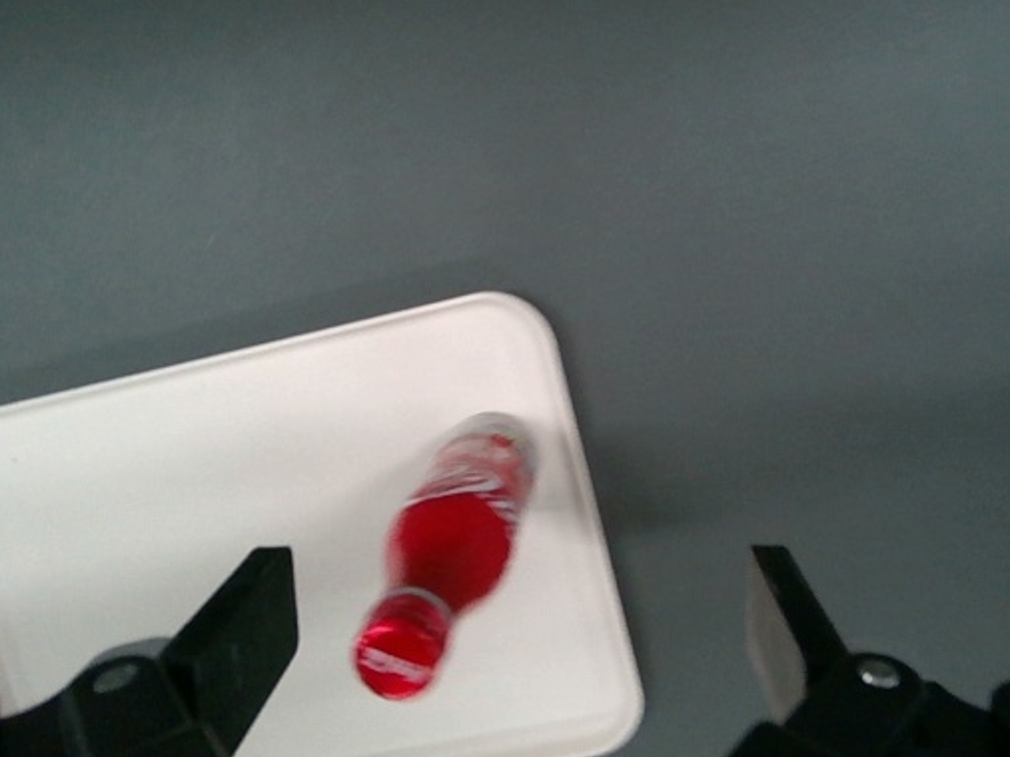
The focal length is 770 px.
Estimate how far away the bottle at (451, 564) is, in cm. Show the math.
Physical size ≈ 4.4 cm
Opposite edges: (392, 526), (493, 591)
Size in pixels = sqrt((493 - 392)^2 + (591 - 526)^2) = 120 px
Depth = focal length * physical size / size in pixels = 770 * 4.4 / 120 = 28.2 cm
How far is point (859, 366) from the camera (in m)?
0.395
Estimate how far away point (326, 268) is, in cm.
40.3
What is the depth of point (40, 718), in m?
0.095
